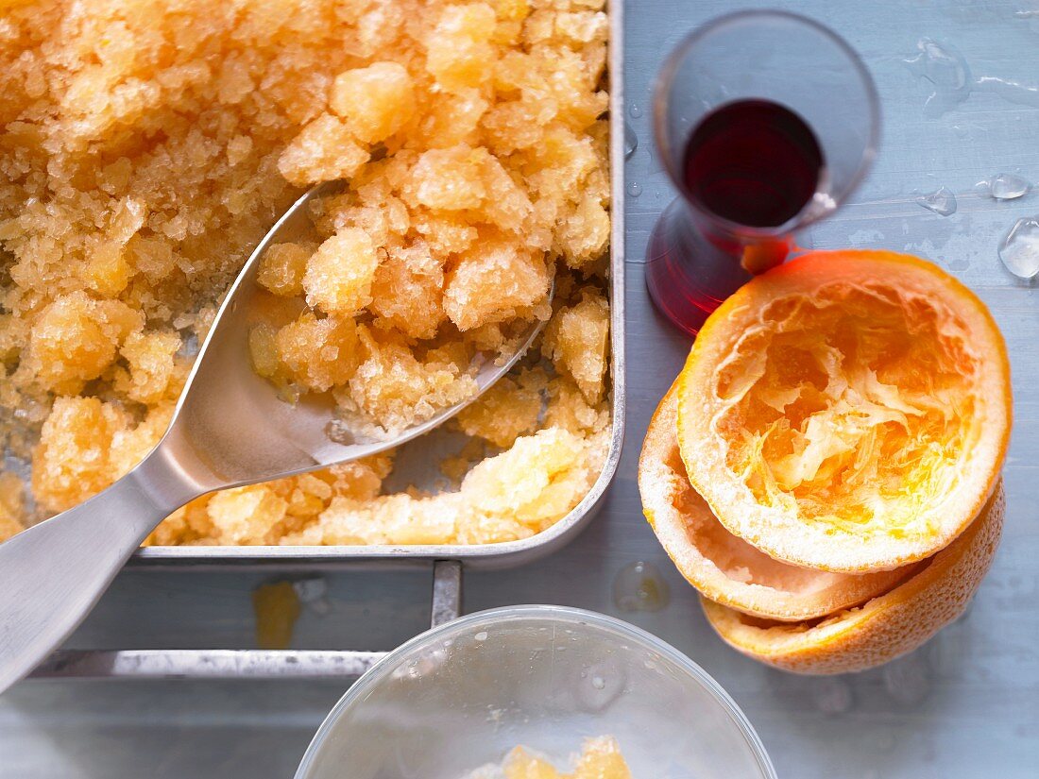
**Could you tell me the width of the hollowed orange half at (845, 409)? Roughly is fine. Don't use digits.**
eighty-one millimetres

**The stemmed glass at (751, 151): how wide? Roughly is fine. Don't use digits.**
fifty-two millimetres

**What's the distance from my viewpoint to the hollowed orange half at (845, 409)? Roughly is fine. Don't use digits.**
three hundred forty-three millimetres

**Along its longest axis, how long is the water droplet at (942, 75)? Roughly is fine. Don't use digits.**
twenty-one millimetres

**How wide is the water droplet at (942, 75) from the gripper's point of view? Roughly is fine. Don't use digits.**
twelve millimetres

